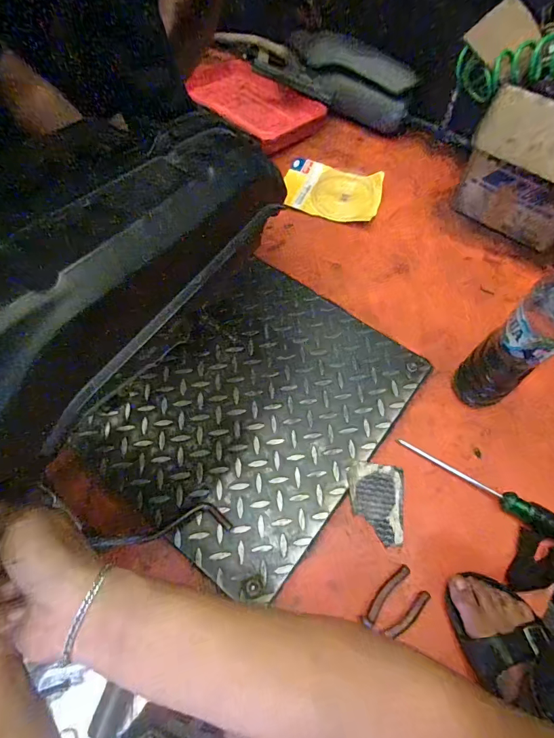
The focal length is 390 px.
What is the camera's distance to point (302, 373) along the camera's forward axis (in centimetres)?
69.1

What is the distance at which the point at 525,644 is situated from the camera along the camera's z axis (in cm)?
46.7

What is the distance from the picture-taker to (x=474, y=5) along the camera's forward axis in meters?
0.807

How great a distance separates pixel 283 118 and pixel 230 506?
100.9cm

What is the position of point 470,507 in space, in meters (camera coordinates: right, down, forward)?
(0.296, 0.213, 0.588)

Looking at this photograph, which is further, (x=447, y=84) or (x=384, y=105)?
(x=384, y=105)

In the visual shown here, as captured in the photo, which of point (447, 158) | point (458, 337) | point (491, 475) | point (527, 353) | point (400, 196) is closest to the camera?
point (527, 353)

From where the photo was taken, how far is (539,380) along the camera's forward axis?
0.700 m

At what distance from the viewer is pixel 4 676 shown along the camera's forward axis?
0.256 metres

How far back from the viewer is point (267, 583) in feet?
1.798

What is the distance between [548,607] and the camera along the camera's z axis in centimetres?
51.7

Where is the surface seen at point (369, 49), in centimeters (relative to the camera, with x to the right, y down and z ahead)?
(23.8, -81.8, 98.3)

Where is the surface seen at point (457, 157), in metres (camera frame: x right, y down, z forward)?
(0.465, -0.545, 0.988)

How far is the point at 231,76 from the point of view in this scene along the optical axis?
113.7 centimetres

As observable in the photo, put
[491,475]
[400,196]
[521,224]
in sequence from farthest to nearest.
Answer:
[400,196] → [521,224] → [491,475]

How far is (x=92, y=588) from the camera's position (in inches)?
9.63

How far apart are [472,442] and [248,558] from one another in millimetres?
404

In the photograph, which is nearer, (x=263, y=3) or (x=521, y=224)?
(x=521, y=224)

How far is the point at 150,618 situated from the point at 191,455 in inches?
15.53

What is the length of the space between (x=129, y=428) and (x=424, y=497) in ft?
1.621

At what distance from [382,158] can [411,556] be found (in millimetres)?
929

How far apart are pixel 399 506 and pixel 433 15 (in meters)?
1.056

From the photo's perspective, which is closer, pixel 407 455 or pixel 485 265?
pixel 407 455
